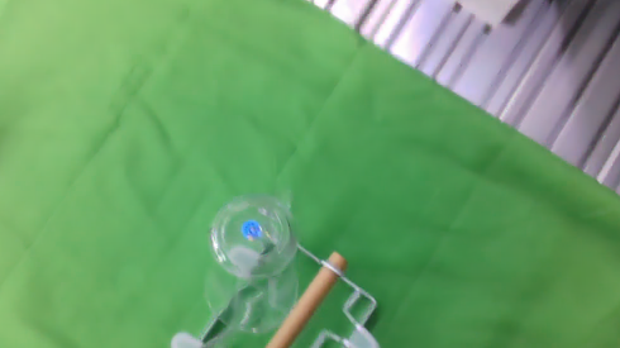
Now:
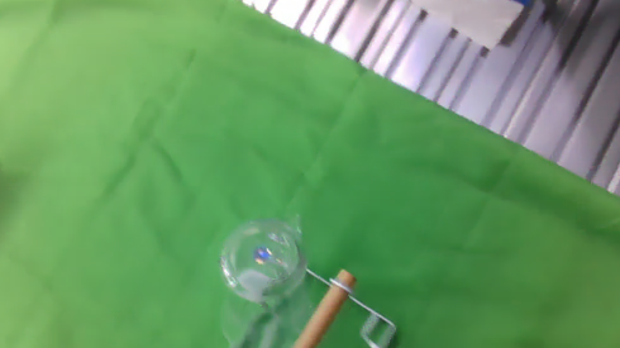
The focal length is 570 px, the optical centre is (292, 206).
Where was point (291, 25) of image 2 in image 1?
out of view
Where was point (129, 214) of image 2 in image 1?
[113, 176]
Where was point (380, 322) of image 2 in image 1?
[361, 297]
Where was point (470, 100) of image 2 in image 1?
[468, 79]
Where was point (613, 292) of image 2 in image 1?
[592, 282]
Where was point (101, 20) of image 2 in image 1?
out of view
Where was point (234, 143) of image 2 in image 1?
[225, 109]
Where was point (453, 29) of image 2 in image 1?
[457, 3]
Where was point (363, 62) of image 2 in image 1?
[363, 33]
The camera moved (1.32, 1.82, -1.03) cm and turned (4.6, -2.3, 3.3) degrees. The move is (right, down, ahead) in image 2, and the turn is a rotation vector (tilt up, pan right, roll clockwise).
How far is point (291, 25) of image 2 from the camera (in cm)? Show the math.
Same point in image 1: out of view, so can't triangulate
Estimated depth ~ 65.8 cm
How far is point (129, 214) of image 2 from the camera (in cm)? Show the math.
Same point in image 1: (113, 176)
Lens distortion: small
Without the rotation = (113, 176) rotated by (-4.6, 2.3, -3.3) degrees = (138, 231)
Disparity in y = 231 - 214 = 17 px
Pixels from centre = 231 - 206 = 25 px
Depth = (focal length * move down - pixels from centre * move ahead) / disparity = (570 * 1.82 - 25 * (-1.03)) / 17 = (1037.4 - (-25.75)) / 17 = 1063.15 / 17 = 62.5 cm
